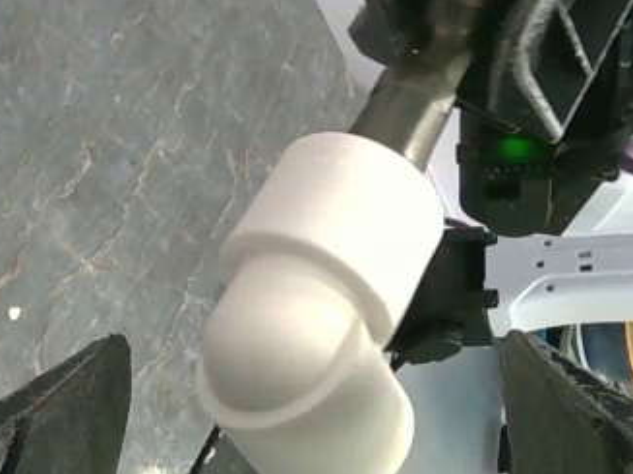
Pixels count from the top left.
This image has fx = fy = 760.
Guess how far the white elbow fitting at [316, 300] is from the lens. Answer "can't see it" if you can't see it.
Answer: 12.8 cm.
